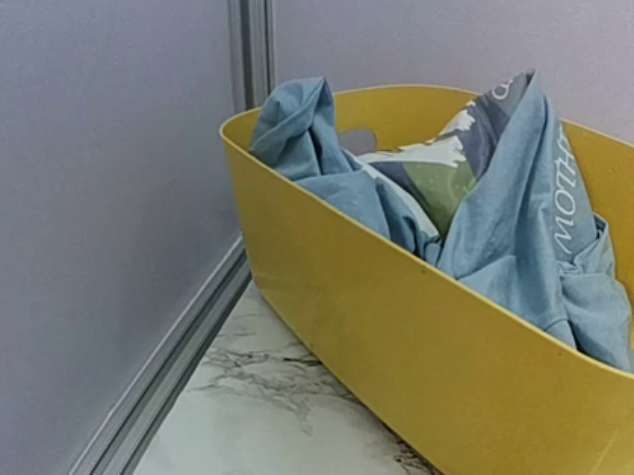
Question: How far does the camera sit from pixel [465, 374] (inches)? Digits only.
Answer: 6.5

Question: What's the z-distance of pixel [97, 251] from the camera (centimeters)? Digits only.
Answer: 29.5

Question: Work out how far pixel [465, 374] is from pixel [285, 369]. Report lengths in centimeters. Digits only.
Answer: 14.5

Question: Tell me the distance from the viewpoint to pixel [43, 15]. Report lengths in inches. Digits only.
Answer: 8.8

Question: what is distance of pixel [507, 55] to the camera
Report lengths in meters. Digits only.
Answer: 0.401

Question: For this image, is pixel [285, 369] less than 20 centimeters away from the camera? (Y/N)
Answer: N

